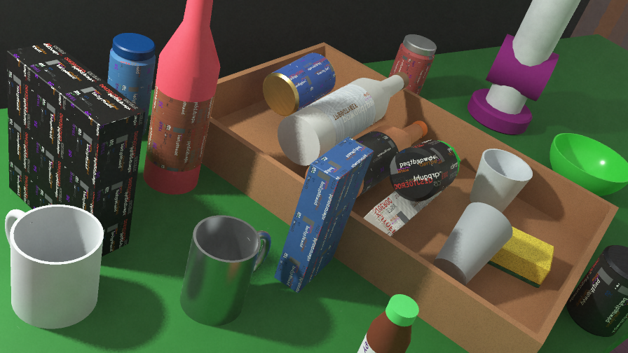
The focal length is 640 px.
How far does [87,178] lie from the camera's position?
2.222 ft

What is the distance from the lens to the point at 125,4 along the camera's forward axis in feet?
3.422

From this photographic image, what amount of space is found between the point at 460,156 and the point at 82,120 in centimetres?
69.8

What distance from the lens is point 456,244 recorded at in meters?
0.840

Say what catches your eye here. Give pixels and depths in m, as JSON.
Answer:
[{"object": "jar", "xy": [414, 60], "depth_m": 1.239}, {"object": "can", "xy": [298, 84], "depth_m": 0.996}, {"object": "sponge", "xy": [524, 258], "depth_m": 0.903}]

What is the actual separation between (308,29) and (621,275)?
0.793m

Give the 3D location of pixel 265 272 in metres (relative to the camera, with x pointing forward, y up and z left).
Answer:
(0.803, -0.121, 0.060)

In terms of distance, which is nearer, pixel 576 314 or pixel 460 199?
pixel 576 314

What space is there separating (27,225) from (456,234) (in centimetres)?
52.4

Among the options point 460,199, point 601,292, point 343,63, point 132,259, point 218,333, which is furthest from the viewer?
point 343,63

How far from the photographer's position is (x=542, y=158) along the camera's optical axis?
49.17 inches

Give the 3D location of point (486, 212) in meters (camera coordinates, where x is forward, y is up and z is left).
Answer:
(0.858, -0.049, -0.232)

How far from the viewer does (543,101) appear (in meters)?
1.480

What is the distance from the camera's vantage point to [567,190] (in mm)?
1046

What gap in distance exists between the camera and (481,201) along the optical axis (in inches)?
40.47

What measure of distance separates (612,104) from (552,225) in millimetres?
676

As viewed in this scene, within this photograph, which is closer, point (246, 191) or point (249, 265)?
point (249, 265)

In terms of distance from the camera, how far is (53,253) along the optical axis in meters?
0.705
